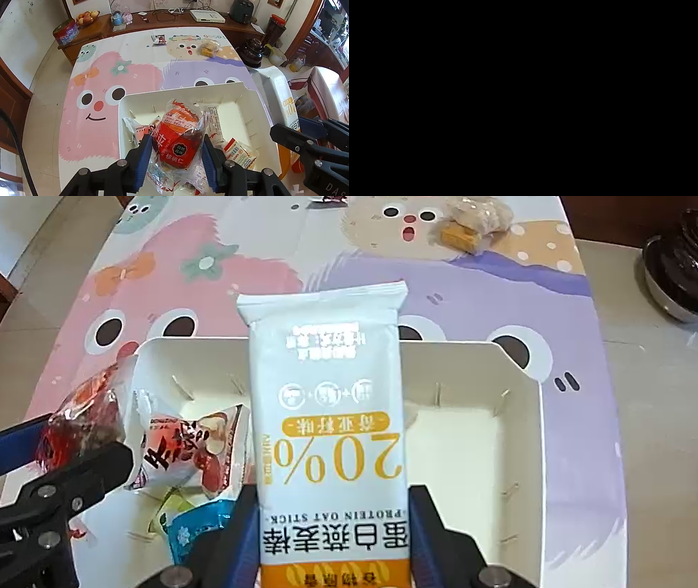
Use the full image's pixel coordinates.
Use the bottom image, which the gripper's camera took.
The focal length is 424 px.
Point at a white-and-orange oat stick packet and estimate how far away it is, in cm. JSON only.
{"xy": [329, 435], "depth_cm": 11.0}
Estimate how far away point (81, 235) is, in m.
1.84
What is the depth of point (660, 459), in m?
0.87
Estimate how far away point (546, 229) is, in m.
0.42
